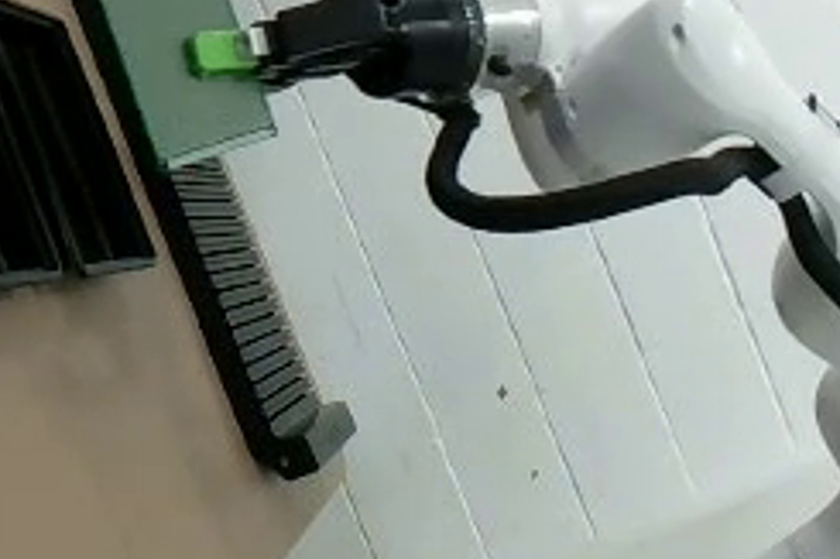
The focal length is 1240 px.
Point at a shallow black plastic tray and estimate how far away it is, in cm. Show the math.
Position in the image: (46, 87)
Edges: (10, 0), (115, 268)
Span in pixels = √((115 − 10)² + (268 − 0)²) = 288 px
Real span ≈ 18.6 cm
Depth = focal length × real span / span in pixels = 1240 × 18.6 / 288 = 80.1 cm
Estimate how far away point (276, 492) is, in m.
0.99
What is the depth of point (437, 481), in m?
2.13
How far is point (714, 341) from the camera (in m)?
2.01
